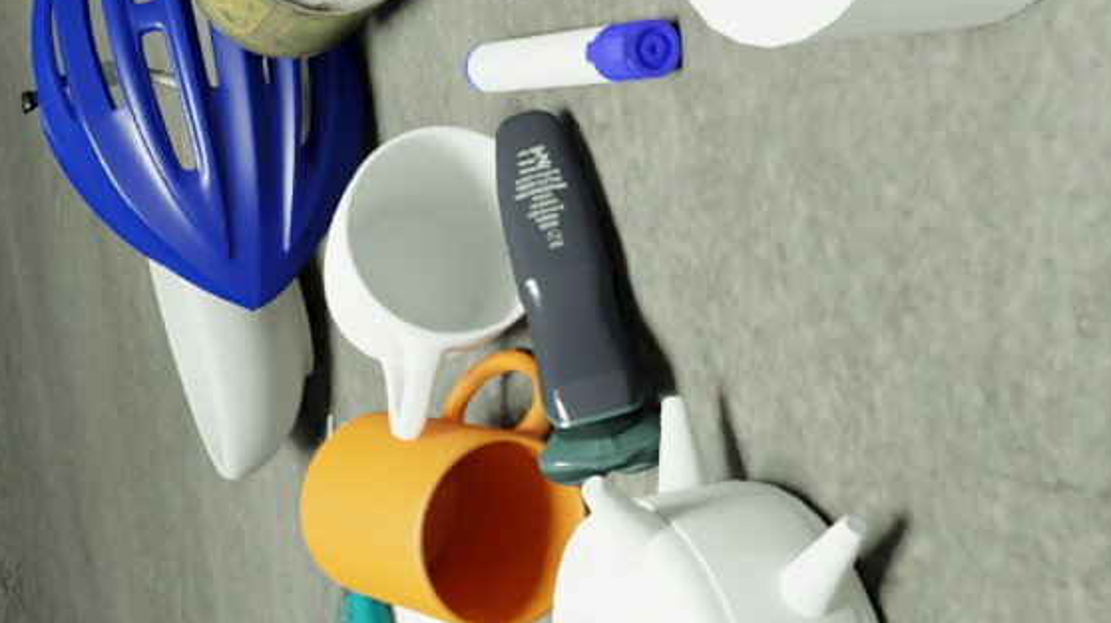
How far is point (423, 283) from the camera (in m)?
0.669
